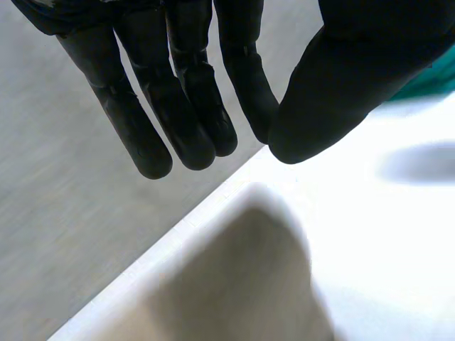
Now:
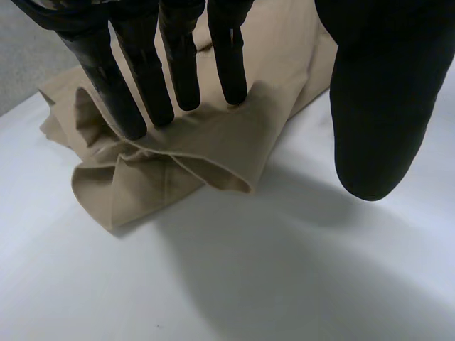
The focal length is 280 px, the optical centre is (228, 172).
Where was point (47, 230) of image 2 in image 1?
out of view
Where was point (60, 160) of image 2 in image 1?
out of view
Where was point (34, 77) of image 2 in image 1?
[116, 261]
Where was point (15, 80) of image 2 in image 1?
[99, 268]
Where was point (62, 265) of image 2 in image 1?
out of view
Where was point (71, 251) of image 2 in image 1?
out of view
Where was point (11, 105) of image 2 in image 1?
[92, 294]
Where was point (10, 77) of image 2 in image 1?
[95, 265]
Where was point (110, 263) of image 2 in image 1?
out of view
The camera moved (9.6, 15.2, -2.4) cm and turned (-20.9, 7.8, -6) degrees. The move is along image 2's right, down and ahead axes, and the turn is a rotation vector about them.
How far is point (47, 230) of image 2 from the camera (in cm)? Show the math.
In image 1: out of view, so can't triangulate
Depth by eye ≈ 20.8 cm
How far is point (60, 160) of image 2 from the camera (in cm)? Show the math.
In image 1: out of view, so can't triangulate
Depth by eye ≈ 28.5 cm
